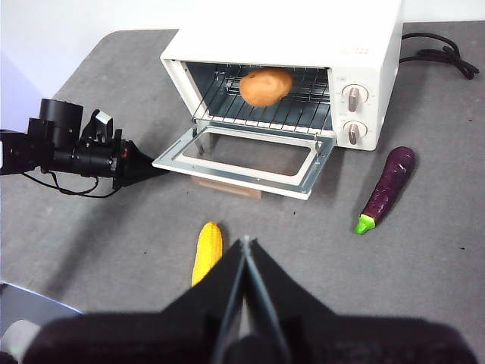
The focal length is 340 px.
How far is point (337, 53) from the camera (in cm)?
47.2
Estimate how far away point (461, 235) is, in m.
0.498
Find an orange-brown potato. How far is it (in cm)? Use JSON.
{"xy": [267, 85], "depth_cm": 55.3}
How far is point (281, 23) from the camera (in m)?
0.544
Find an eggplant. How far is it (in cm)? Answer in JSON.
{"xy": [402, 158], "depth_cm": 54.3}
